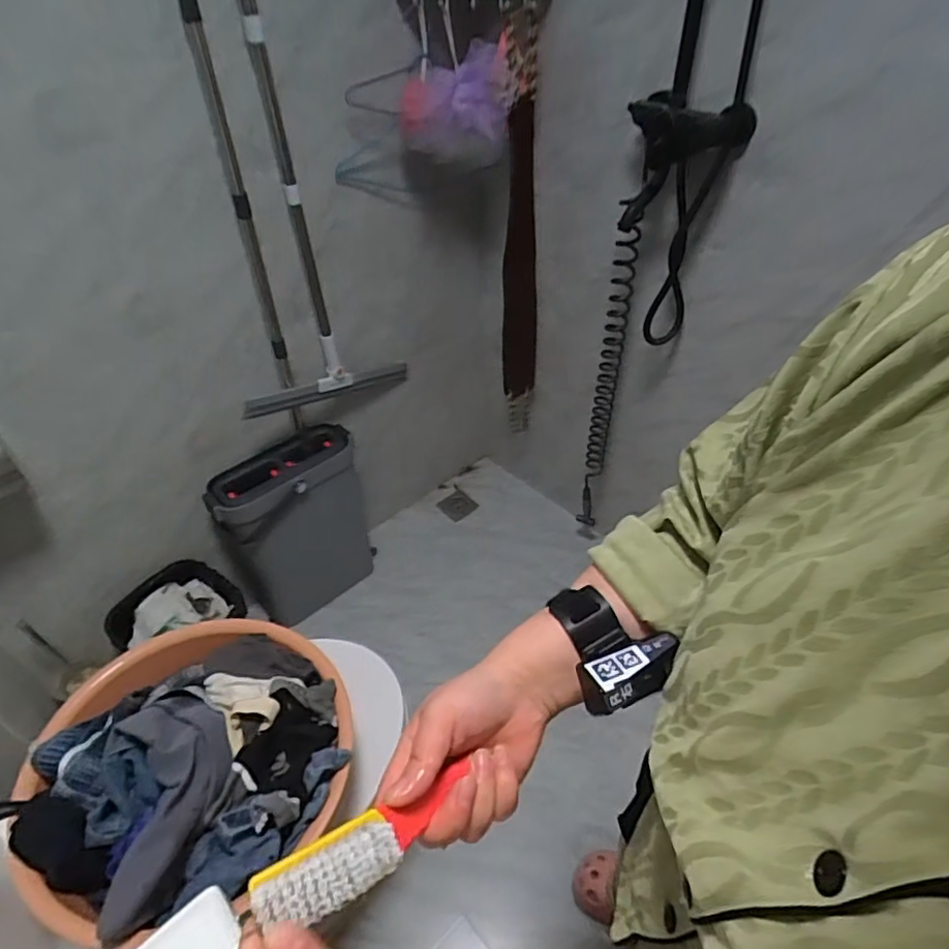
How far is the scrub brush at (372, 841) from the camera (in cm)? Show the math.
Opposite edges: (248, 901), (468, 772)
Actual size across the line of sight ~ 13.9 cm
Apparent size = sqrt((468 - 248)**2 + (901 - 772)**2) = 255 px
Focal length ~ 600 px
Depth = focal length * actual size / apparent size = 600 * 13.9 / 255 = 32.7 cm
